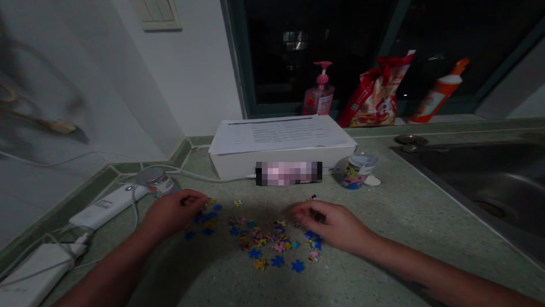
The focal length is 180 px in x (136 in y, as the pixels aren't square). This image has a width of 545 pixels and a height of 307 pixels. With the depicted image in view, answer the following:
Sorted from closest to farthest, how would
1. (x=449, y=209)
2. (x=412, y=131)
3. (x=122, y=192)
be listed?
(x=449, y=209) < (x=122, y=192) < (x=412, y=131)

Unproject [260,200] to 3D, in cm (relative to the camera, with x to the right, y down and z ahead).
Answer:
(-2.8, 14.9, 41.4)

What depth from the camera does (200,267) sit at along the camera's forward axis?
0.910ft

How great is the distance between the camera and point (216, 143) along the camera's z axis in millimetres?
443

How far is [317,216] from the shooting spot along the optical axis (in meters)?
0.330

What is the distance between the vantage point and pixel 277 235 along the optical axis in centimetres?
32.8

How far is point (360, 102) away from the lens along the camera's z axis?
0.601 metres

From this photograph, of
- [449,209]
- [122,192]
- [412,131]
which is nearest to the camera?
[449,209]

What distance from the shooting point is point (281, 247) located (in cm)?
30.6

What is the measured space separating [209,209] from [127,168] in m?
0.357

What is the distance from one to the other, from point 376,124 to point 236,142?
478 mm

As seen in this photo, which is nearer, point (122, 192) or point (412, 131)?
point (122, 192)

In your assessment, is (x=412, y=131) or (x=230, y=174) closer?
(x=230, y=174)

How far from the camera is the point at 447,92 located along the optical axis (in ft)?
1.949

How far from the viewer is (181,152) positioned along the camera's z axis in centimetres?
57.9

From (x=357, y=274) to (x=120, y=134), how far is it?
1.994ft

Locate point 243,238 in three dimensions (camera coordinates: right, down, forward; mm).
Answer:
(-56, 218, 322)

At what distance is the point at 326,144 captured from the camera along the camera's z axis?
0.418 meters

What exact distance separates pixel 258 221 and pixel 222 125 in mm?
368

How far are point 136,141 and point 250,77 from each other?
45.2 centimetres

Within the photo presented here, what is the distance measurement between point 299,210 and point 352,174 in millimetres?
176

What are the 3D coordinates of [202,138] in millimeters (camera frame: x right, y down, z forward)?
(-266, -73, 682)
